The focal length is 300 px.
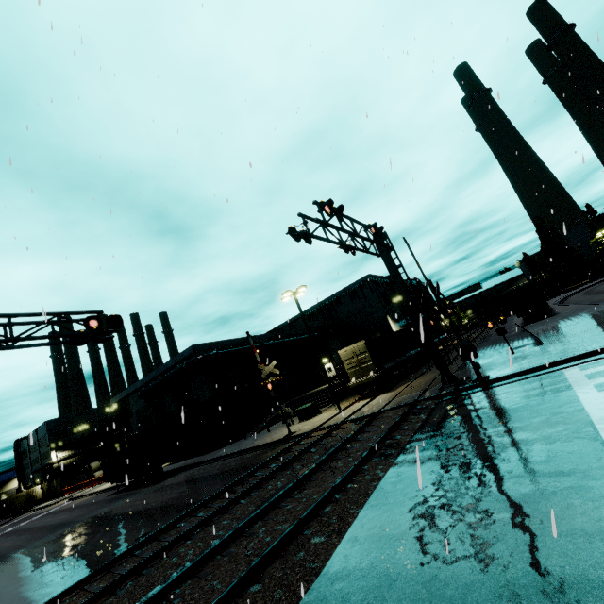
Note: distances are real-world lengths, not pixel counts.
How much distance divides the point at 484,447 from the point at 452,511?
2.71 metres

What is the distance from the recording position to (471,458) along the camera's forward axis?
7273 millimetres

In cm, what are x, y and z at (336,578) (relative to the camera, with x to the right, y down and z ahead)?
(57, 455, 496)

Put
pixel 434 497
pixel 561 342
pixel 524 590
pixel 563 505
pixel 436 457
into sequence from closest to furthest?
pixel 524 590 → pixel 563 505 → pixel 434 497 → pixel 436 457 → pixel 561 342

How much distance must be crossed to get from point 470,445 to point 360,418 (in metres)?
9.15

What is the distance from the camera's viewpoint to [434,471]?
7355mm

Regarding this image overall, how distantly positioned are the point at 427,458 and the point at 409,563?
160 inches

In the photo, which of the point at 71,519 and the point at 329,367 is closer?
the point at 71,519

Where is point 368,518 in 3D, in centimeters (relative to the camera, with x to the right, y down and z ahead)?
(141, 461, 642)

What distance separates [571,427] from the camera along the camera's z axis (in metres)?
6.84

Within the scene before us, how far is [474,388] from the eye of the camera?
13.5 m

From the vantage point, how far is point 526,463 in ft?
20.0

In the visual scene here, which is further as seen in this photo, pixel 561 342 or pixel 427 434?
pixel 561 342

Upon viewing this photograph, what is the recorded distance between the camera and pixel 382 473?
8445 millimetres

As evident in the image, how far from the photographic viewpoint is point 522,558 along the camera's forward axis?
395 cm

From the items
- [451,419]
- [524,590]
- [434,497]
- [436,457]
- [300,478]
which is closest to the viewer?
[524,590]

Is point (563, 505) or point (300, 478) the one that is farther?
point (300, 478)

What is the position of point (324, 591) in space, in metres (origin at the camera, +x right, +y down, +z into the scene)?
(0.35, 4.59, 4.80)

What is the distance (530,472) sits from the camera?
18.8 ft

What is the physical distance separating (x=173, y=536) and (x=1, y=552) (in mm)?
23142

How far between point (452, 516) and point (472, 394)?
9.08 meters

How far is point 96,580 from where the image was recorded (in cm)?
871

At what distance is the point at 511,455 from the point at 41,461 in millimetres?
89223
